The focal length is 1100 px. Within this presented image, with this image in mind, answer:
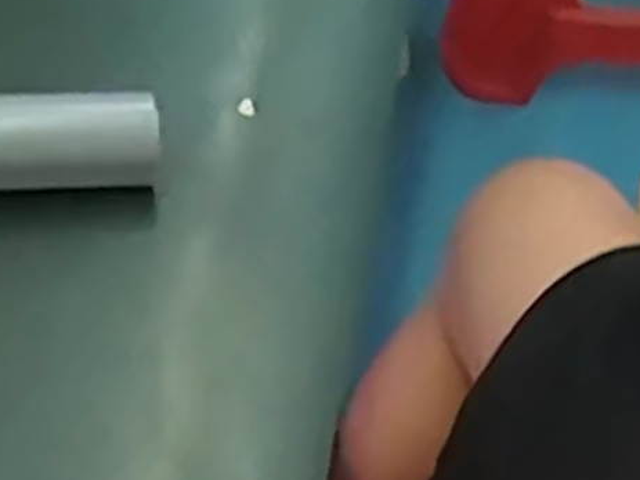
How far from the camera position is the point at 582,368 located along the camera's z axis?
1.873 feet

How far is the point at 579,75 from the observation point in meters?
1.307

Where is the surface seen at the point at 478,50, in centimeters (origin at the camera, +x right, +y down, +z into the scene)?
(18.7, -22.4, 134.5)

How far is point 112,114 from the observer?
1.072 ft

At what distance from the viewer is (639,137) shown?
1352 millimetres

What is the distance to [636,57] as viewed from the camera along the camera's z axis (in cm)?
126.6

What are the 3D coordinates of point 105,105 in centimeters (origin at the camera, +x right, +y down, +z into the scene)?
(-6.4, -4.0, 32.6)

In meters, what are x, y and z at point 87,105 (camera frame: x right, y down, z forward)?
(-0.069, -0.040, 0.326)

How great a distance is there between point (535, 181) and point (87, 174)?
0.401 meters

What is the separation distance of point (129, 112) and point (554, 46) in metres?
1.028

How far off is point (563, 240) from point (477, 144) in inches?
30.45

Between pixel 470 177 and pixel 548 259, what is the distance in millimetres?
794

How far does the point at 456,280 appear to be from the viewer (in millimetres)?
722

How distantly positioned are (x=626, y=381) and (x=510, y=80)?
841mm

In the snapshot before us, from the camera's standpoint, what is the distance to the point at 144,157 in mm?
335

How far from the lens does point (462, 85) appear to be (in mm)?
1391

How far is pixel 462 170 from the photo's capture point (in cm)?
146.3
